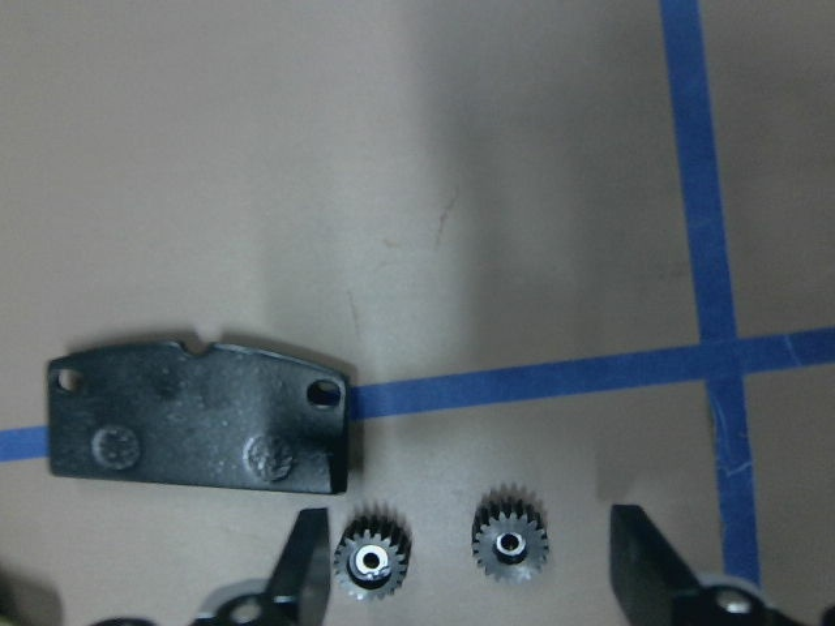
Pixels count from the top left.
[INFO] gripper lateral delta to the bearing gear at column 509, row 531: 0.013 metres right
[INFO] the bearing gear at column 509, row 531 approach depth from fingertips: 0.015 metres
